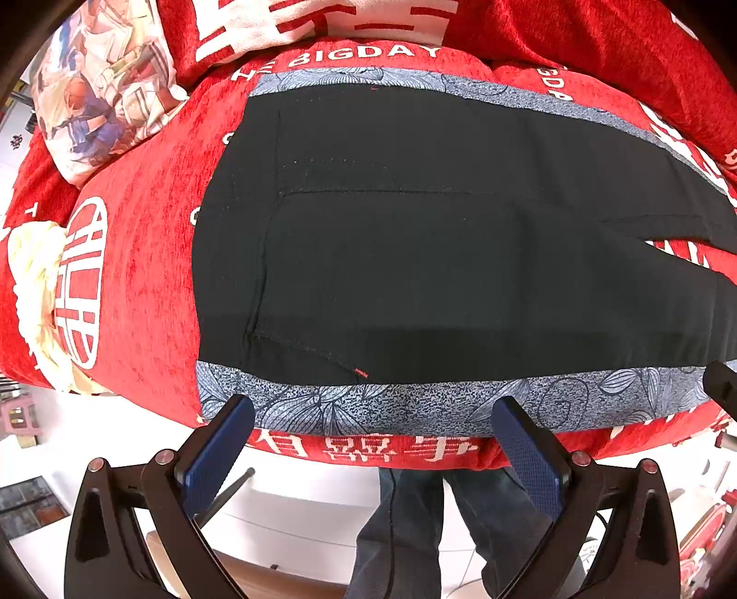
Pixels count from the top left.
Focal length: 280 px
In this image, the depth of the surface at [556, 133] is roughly 0.199 m.
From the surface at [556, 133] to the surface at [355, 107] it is 0.204 m.
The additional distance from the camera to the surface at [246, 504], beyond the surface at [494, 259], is 0.474 m.
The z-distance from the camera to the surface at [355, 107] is 0.210 m.
